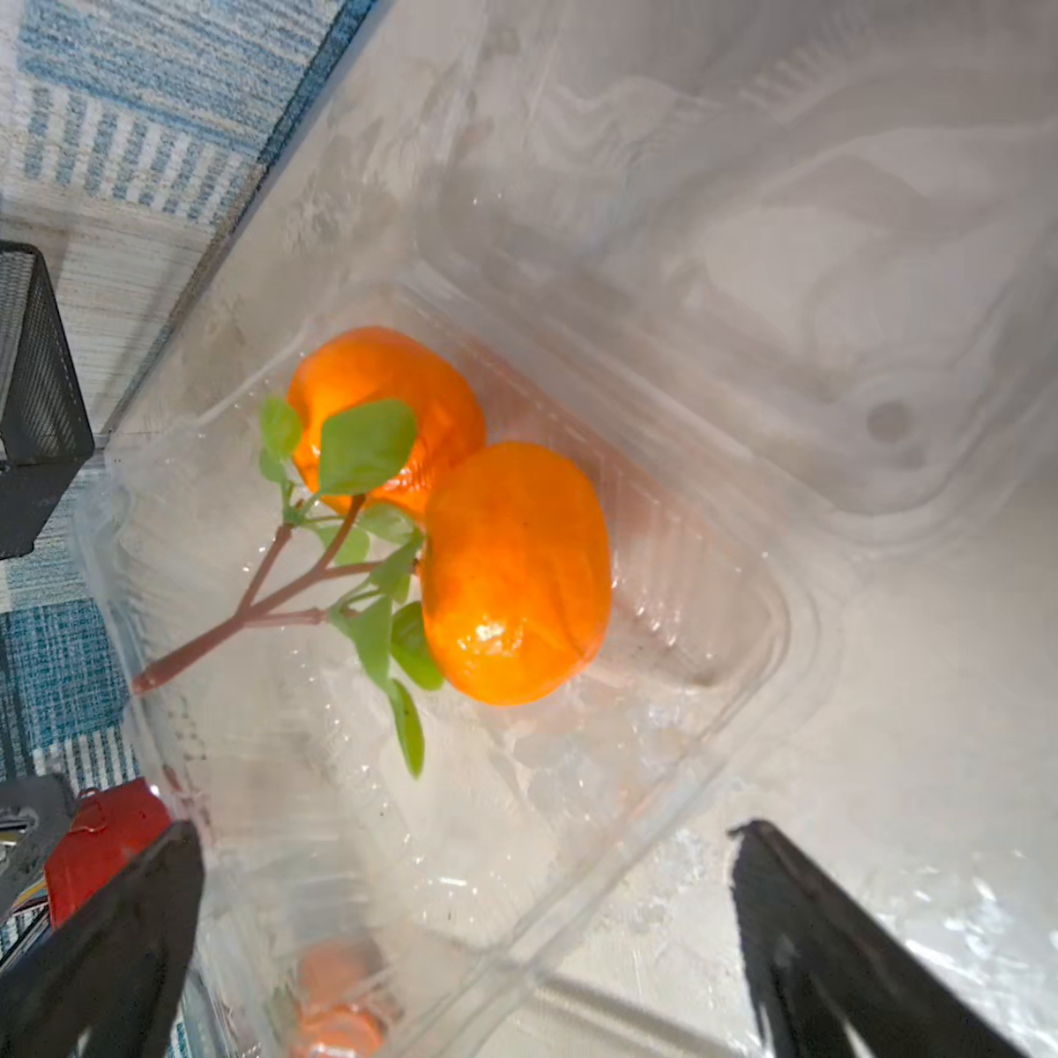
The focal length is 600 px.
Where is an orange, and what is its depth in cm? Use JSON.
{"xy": [517, 582], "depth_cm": 14.0}
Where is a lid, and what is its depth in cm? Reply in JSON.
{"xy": [840, 226], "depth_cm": 13.0}
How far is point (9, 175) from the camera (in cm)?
31.9
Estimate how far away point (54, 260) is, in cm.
38.7
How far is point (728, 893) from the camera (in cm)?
16.7
